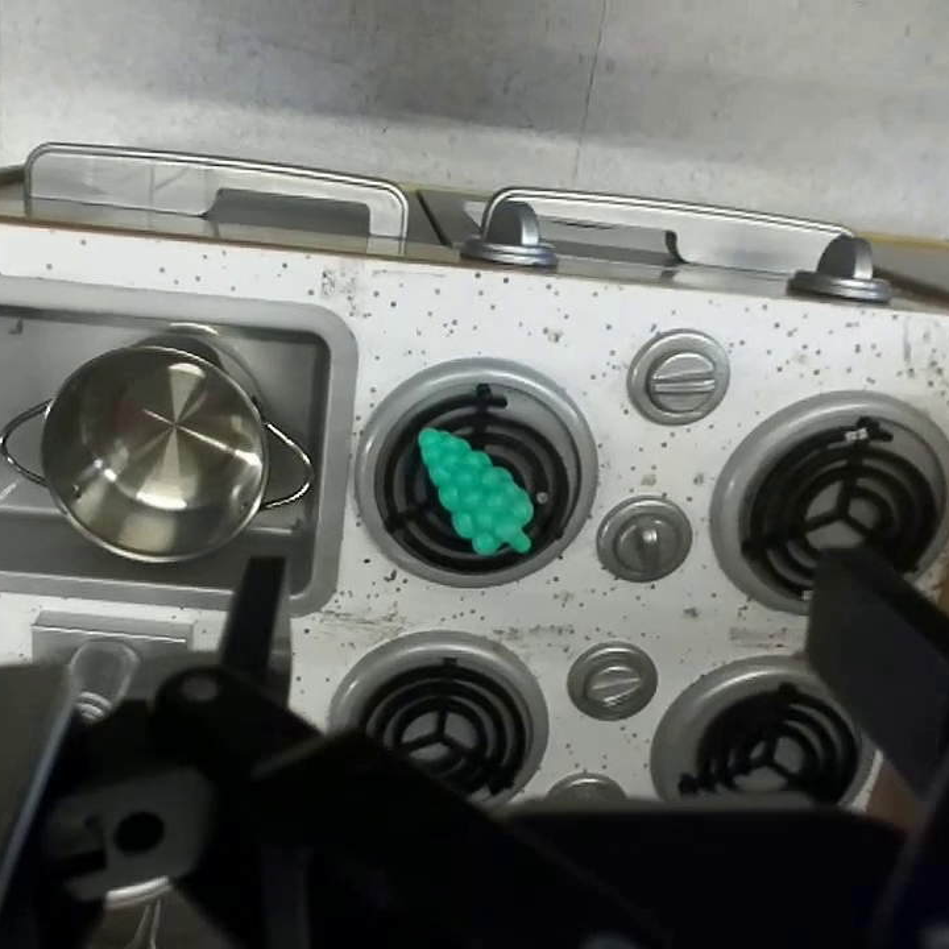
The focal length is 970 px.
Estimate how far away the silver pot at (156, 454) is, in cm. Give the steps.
Physical size ≈ 12.9 cm
Opposite edges: (85, 364), (223, 544)
Apparent size = √((223 - 85)² + (544 - 364)²) = 227 px
Distance = focal length × physical size / apparent size = 970 × 12.9 / 227 = 55.1 cm
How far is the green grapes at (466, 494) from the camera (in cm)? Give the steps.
Physical size ≈ 4.1 cm
Opposite edges: (442, 508), (509, 470)
Apparent size = √((509 - 442)² + (508 - 470)²) = 77 px
Distance = focal length × physical size / apparent size = 970 × 4.1 / 77 = 51.6 cm
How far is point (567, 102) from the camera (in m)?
1.010
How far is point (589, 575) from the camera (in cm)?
56.2
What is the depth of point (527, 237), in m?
0.530
